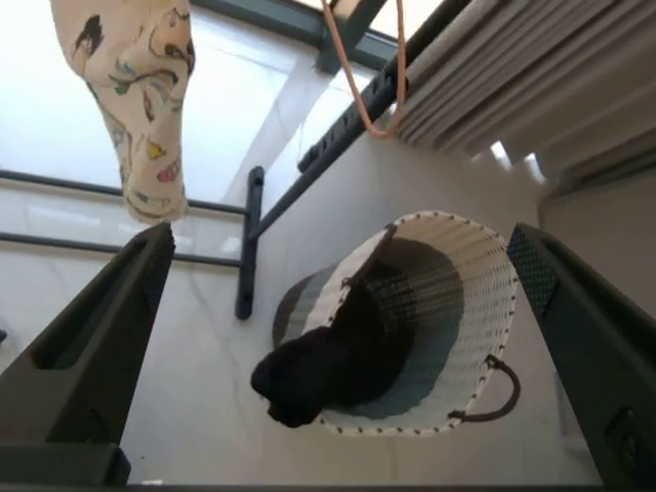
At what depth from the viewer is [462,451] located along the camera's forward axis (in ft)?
3.975

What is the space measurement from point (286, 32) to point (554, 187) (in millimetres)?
1018

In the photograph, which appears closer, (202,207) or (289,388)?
(289,388)

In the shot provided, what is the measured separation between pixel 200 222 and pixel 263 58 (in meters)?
0.482

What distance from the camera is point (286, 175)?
1.146 m

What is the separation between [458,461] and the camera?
1.202 m

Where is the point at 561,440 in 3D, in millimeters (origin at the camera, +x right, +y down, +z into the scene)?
(708, 593, 1364)

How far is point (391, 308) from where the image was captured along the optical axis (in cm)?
113.2

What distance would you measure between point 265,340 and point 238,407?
0.163 m

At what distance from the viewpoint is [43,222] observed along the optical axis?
0.902m

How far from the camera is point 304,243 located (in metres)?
1.138

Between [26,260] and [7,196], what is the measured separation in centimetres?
14.2

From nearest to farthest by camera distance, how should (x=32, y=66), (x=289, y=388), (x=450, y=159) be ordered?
(x=289, y=388) < (x=32, y=66) < (x=450, y=159)

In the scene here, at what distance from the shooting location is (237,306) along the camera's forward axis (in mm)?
1028

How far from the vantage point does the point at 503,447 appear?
4.170 feet

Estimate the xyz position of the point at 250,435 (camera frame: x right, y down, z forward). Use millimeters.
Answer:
(-177, 432, 995)

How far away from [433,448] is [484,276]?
21.24 inches

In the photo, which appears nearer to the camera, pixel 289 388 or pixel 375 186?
pixel 289 388

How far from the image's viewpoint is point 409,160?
1.316m

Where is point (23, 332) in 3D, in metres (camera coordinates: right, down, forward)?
(-0.617, 0.177, 0.854)

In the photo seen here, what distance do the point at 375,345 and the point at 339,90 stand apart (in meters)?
0.712

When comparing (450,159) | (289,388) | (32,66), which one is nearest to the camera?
(289,388)
